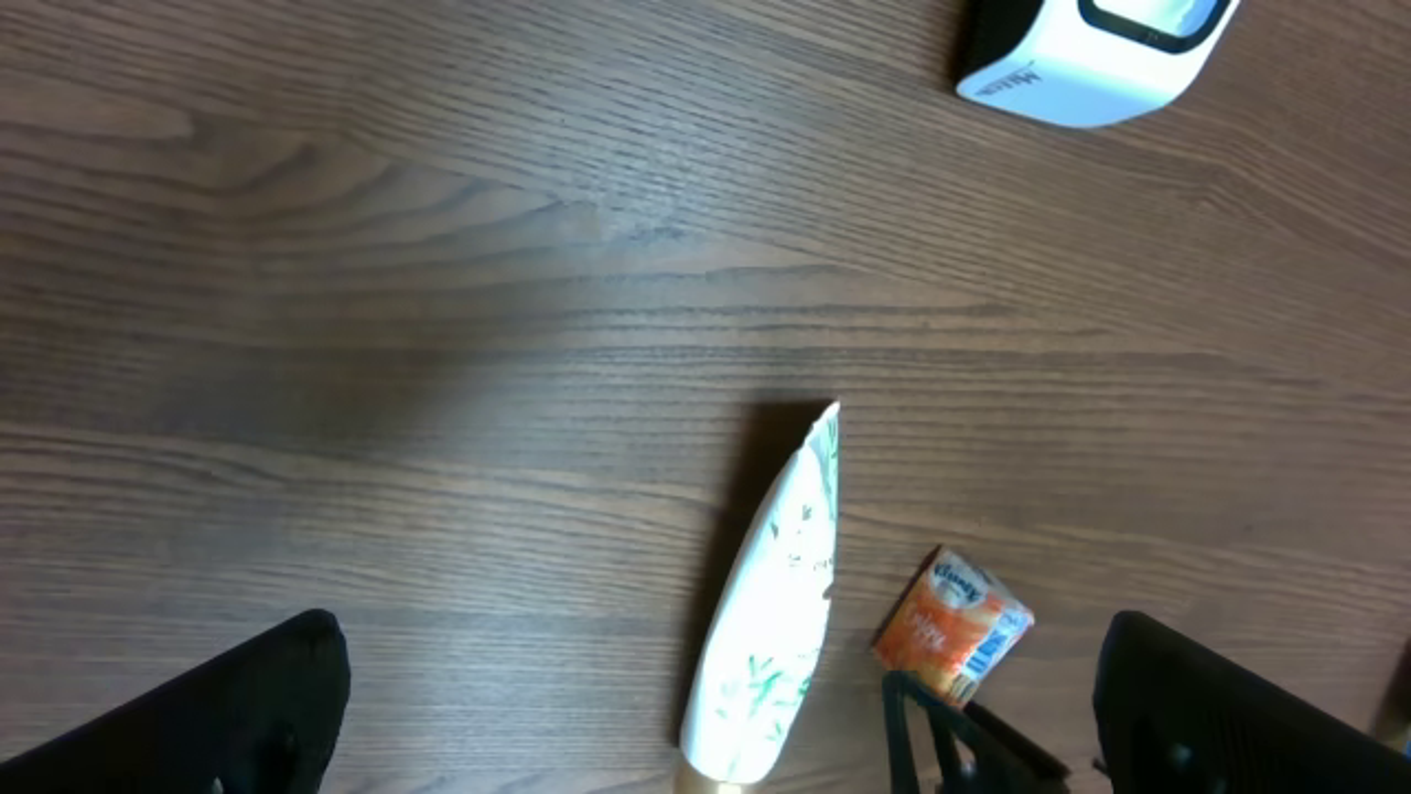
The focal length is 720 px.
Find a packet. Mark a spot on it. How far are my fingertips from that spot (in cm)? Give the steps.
Where the fingertips would meet: at (700, 652), depth: about 9.5 cm
Packet: at (957, 625), depth: about 37.5 cm
Ahead = object depth - fingertip depth = 37.5 - 9.5 = 28.0 cm
Right of the fingertips: about 13.2 cm
Down from the fingertips: about 8.5 cm
Total distance = sqrt(ahead^2 + right^2 + down^2) = sqrt(28.0^2 + 13.2^2 + 8.5^2) = 32.1 cm
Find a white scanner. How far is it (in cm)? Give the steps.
Pixel: (1081, 62)
Edges: (968, 63), (1202, 63)
Apparent span = 1202 - 968 = 234 px
Actual span: about 9.4 cm
Distance from the camera = focal length * actual span / apparent span = 720 * 9.4 / 234 = 28.9 cm
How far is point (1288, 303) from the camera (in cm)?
44.1
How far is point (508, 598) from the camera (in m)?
0.338
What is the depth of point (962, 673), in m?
0.367
